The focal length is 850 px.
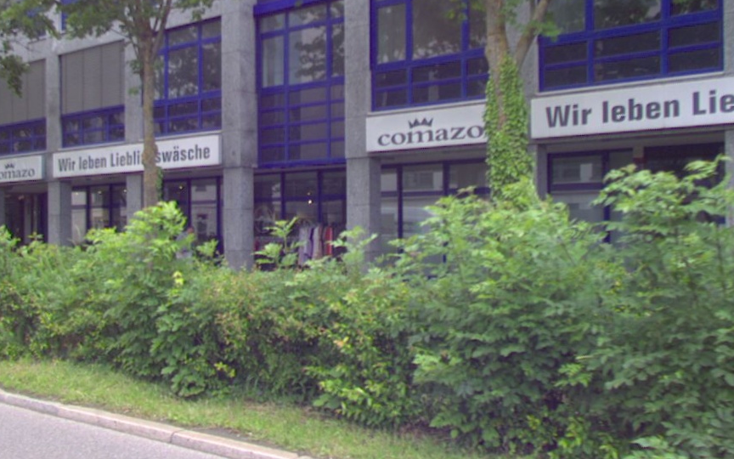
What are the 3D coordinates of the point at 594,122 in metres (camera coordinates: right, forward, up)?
(3.88, 15.12, 1.80)

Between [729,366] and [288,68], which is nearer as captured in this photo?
[729,366]

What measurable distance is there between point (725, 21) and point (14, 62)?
56.7ft

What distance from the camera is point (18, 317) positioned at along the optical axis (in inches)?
352

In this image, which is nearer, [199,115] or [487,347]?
[487,347]

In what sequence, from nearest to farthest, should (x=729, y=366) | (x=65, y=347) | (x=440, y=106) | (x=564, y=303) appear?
(x=729, y=366), (x=564, y=303), (x=65, y=347), (x=440, y=106)

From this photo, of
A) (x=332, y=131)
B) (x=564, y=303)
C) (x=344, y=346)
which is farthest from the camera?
(x=332, y=131)

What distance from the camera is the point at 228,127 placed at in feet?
67.1

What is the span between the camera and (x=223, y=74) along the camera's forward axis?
2046 cm

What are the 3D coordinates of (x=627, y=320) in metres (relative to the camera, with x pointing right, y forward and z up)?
(1.65, 5.66, -0.57)

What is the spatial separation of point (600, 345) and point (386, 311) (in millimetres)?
1481

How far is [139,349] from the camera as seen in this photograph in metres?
7.66

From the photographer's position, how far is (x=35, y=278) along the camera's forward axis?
9184 mm

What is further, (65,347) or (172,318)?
(65,347)

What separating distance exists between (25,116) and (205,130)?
26.4 ft

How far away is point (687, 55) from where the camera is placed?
14.6m

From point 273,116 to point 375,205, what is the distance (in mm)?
3873

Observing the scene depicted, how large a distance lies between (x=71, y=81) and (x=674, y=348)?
73.6 feet

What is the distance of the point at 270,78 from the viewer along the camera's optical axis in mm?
21451

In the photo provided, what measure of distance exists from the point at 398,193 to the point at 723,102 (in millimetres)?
8405

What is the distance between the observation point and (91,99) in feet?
77.7

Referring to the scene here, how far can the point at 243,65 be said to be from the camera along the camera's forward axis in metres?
20.3

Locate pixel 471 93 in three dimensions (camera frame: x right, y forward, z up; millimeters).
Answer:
(1997, 16835, 2565)
